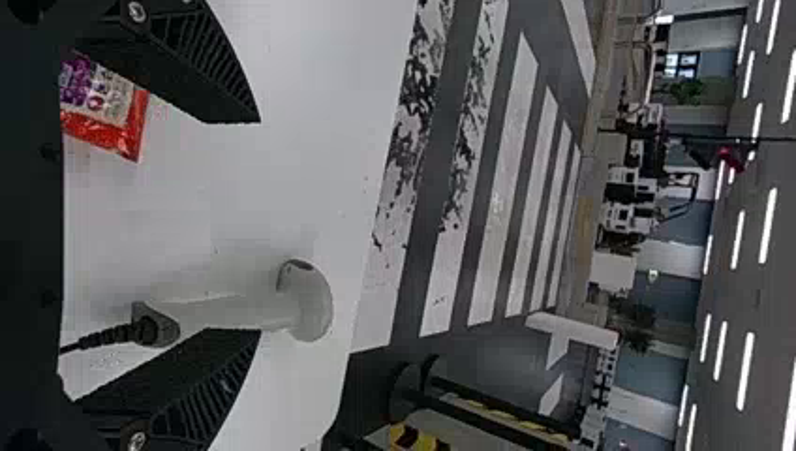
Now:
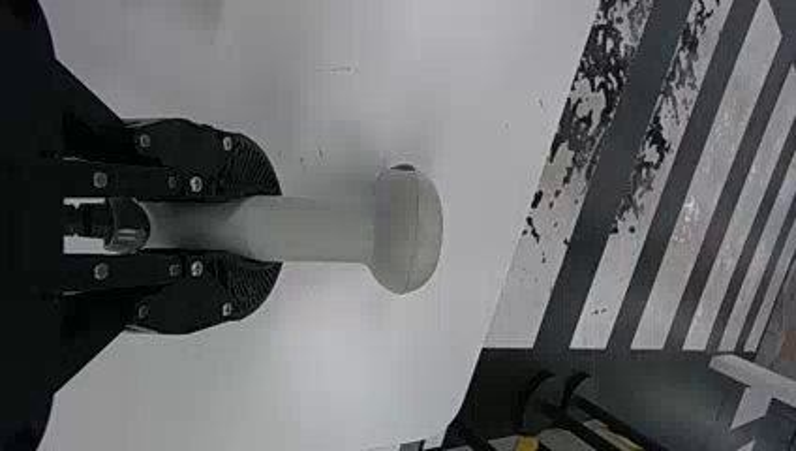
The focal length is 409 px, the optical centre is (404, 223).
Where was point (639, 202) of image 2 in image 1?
[458, 202]
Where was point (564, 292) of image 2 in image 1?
[408, 289]
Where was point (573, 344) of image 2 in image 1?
[422, 333]
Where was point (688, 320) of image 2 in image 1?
[506, 292]
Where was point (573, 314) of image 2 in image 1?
[419, 307]
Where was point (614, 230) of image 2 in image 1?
[442, 229]
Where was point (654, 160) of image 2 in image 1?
[464, 167]
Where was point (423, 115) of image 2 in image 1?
[289, 210]
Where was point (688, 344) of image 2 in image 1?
[508, 311]
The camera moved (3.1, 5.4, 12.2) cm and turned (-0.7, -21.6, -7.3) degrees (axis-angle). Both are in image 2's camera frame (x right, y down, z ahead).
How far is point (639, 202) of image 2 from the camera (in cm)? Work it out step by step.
In image 1: (458, 202)
Lens distortion: small
Without the rotation = (458, 202) rotated by (0.7, 21.6, 7.3) degrees = (635, 213)
Disparity in y = 213 - 202 = 11 px
Pixels from centre = 213 - 223 = -10 px
Depth = (focal length × move down - pixels from centre × move ahead) / disparity = (409 × 5.4 - (-10) × 12.2) / 11 = (2208.6 - (-122)) / 11 = 2330.6 / 11 = 211.9 cm
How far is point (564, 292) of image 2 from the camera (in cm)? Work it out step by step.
In image 1: (408, 289)
Lens distortion: small
Without the rotation = (408, 289) rotated by (0.7, 21.6, 7.3) degrees = (561, 299)
Disparity in y = 299 - 292 = 7 px, too small to triangulate
Depth ≈ 189.5 cm
